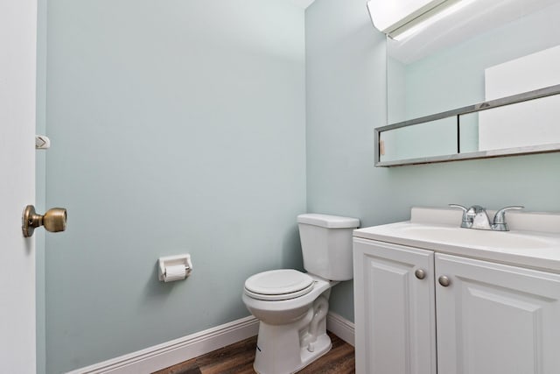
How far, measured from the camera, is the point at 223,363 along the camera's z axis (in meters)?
1.44

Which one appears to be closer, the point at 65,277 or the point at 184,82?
the point at 65,277

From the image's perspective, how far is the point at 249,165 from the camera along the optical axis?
1.71 meters

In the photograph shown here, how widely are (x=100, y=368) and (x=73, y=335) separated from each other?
0.70ft

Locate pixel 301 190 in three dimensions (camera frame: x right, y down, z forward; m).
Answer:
(0.16, 0.03, 1.95)

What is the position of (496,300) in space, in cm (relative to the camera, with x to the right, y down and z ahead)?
(60, 32, 71)

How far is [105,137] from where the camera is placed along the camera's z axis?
128 cm

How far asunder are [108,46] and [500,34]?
1.77 metres

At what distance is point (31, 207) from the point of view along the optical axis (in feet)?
1.42

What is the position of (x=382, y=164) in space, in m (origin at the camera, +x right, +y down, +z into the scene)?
(0.55, -0.12, 1.37)

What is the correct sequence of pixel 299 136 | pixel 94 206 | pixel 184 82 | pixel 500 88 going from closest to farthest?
pixel 500 88
pixel 94 206
pixel 184 82
pixel 299 136

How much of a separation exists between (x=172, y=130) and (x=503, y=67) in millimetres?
1567

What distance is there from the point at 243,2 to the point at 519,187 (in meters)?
1.84

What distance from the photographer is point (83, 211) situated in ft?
4.02

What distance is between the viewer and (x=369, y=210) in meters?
1.51

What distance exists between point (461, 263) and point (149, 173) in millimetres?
1430

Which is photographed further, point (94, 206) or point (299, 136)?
point (299, 136)

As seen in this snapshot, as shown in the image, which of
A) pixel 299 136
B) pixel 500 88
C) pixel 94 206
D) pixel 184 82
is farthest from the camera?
pixel 299 136

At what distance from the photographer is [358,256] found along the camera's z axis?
1083 mm

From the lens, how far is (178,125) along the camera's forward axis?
1.46 metres

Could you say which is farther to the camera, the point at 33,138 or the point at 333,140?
the point at 333,140

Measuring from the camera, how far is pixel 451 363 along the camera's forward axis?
0.80 metres

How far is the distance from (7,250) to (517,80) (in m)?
1.50
